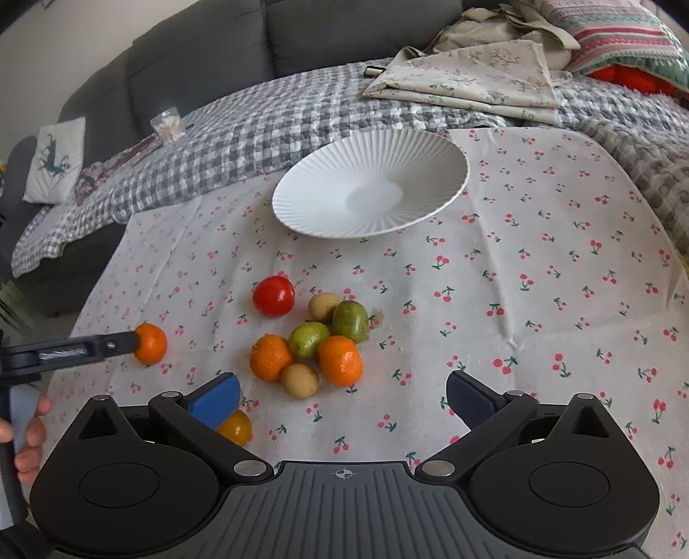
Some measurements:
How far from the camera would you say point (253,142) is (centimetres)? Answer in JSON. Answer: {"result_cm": 46.5}
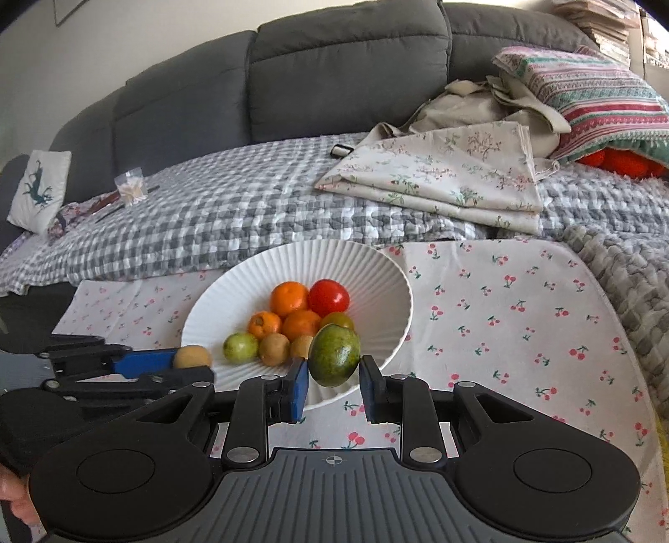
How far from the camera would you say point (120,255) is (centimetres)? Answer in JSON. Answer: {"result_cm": 45.2}
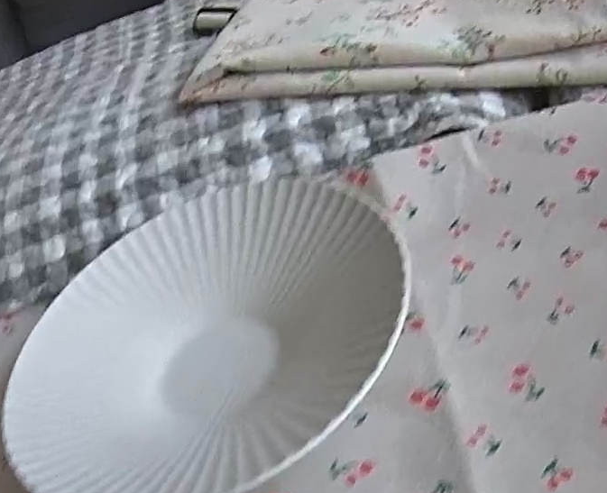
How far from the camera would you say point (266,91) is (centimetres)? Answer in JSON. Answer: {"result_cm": 45.6}
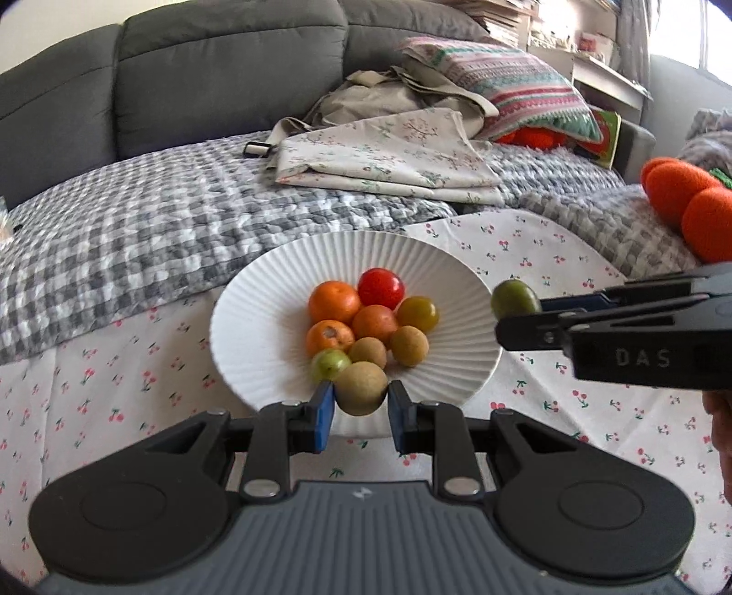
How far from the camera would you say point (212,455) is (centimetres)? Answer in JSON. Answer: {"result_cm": 7.3}
